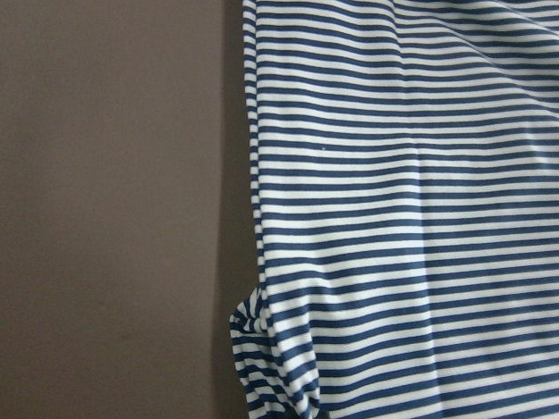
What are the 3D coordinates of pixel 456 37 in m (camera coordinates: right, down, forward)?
(0.096, -0.093, 0.225)

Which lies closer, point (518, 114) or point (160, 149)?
point (160, 149)

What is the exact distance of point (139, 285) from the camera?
167mm

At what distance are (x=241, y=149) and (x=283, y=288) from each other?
6.5 cm

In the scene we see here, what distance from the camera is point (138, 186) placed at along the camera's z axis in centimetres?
17.6

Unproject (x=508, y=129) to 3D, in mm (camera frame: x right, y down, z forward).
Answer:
(119, -42, 218)

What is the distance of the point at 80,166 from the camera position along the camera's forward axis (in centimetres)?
17.3

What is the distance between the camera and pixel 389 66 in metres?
0.215

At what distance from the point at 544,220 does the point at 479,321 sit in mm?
65

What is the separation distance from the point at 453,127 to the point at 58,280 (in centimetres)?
19.7

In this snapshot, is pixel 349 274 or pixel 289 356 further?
pixel 349 274

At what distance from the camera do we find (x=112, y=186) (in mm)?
174

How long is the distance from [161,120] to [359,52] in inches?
4.14

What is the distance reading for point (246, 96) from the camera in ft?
0.631

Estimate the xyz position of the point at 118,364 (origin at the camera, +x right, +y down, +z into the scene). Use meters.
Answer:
(-0.062, 0.060, 0.159)

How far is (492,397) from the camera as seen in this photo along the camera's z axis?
0.604ft

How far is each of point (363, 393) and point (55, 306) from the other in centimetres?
12.8

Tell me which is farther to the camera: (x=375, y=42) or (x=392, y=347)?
(x=375, y=42)

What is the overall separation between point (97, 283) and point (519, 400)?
19.0 centimetres

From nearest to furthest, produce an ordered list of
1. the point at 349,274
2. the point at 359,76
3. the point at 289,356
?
the point at 289,356
the point at 349,274
the point at 359,76

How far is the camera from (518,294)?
200 mm

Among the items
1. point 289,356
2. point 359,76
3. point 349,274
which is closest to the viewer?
point 289,356

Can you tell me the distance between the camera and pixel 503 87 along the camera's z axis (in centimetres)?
22.2
